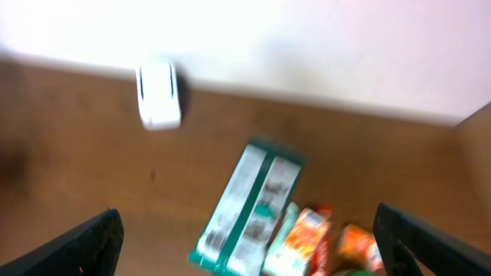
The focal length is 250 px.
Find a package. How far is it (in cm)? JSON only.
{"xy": [229, 252], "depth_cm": 46.5}
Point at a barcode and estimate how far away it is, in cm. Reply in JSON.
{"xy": [217, 238], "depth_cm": 48.2}
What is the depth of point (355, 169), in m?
0.59
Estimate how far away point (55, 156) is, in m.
0.56
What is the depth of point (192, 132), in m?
0.61
